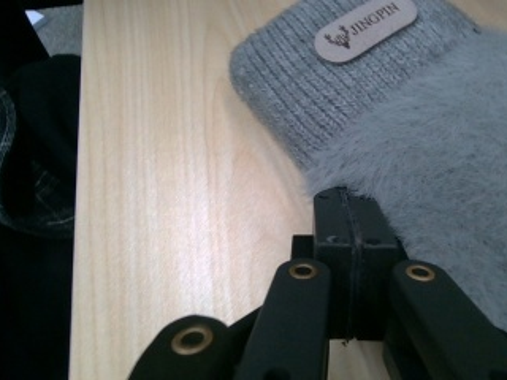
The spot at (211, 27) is 0.0 inches above the work surface.
